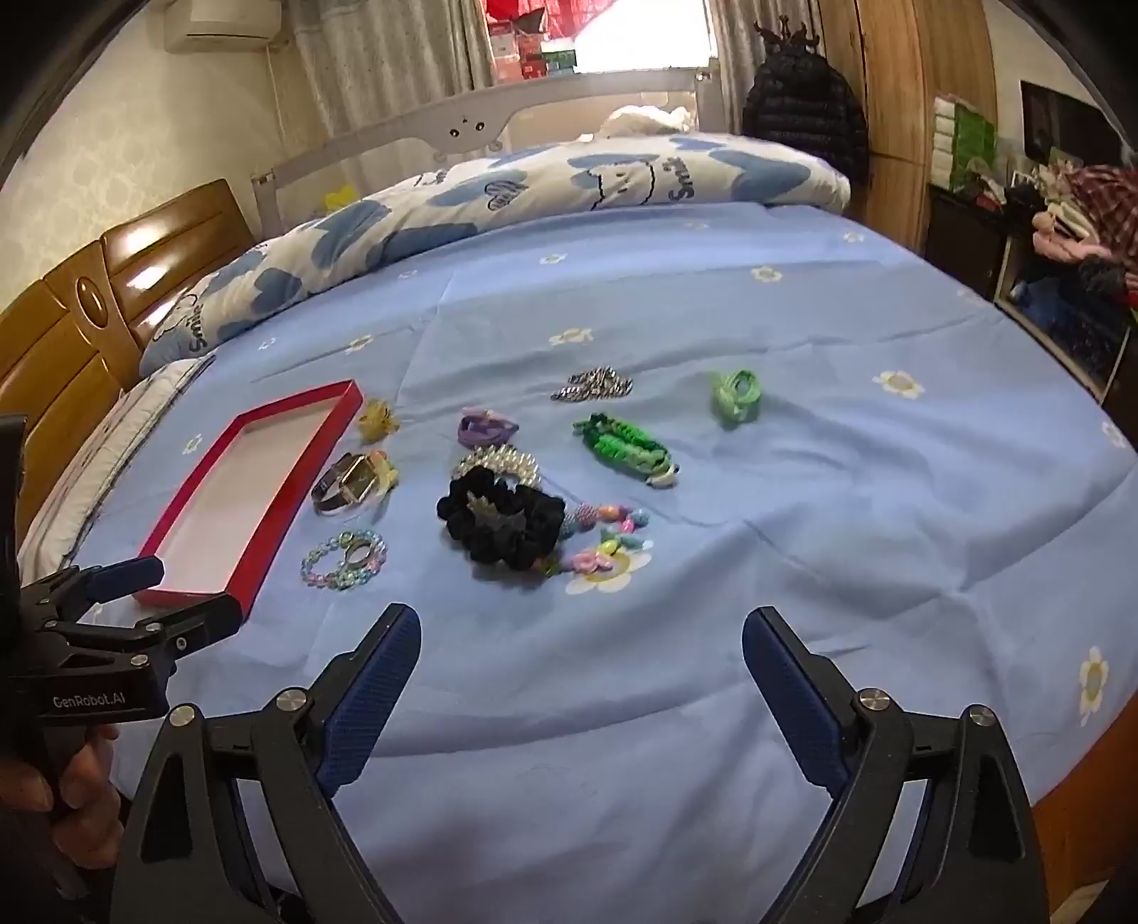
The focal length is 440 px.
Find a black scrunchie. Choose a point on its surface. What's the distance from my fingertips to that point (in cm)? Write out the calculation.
Where the fingertips would meet: pixel (582, 608), depth ≈ 12.9 cm
Black scrunchie: pixel (516, 546), depth ≈ 23.5 cm
Ahead = object depth - fingertip depth = 23.5 - 12.9 = 10.6 cm
Right of the fingertips ≈ -3.5 cm
Down from the fingertips ≈ -0.5 cm
Distance = √(ahead² + right² + down²) = √(10.6² + (-3.5)² + (-0.5)²) = 11.2 cm
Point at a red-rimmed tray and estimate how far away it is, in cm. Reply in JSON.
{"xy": [222, 527], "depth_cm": 28.1}
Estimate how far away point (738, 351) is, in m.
0.437
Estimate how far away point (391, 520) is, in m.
0.283
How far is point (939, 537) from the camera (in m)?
0.225
